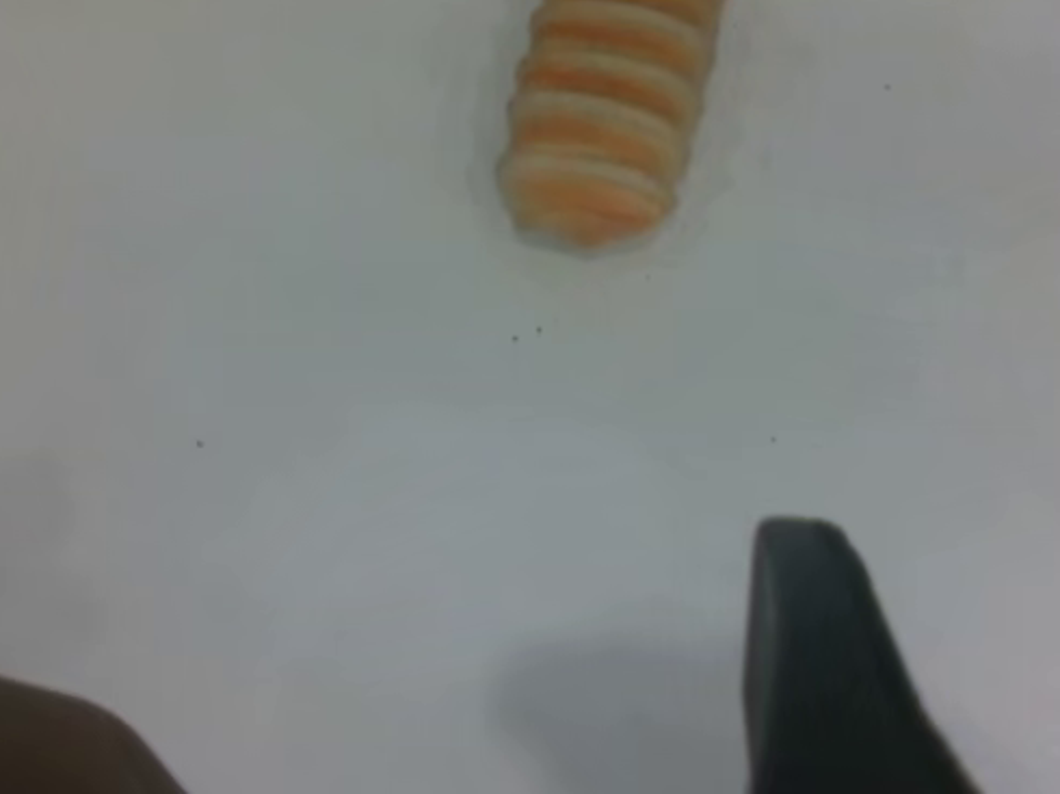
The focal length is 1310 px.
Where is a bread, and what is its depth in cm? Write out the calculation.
Location: (619, 44)
Opposite edges: (531, 27), (710, 67)
Apparent size = sqrt((710 - 531)^2 + (67 - 27)^2) = 183 px
Actual size: about 6.2 cm
Depth = focal length * actual size / apparent size = 1310 * 6.2 / 183 = 44.4 cm
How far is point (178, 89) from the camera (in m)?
0.468
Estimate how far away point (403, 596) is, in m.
0.425
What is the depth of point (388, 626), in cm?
42.2
